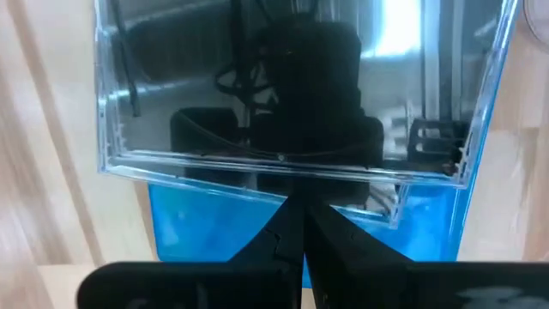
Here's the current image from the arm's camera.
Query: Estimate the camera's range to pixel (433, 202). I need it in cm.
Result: Somewhere near 11.9 centimetres.
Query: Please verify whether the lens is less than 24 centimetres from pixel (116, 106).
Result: Yes.
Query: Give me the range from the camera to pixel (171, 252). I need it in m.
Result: Approximately 0.140 metres.
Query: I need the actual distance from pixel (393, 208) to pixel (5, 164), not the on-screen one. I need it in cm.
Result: About 22.4 centimetres.
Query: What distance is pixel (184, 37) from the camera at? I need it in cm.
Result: The camera is 10.8 centimetres from pixel (184, 37).
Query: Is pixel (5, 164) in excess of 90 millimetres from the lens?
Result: Yes.
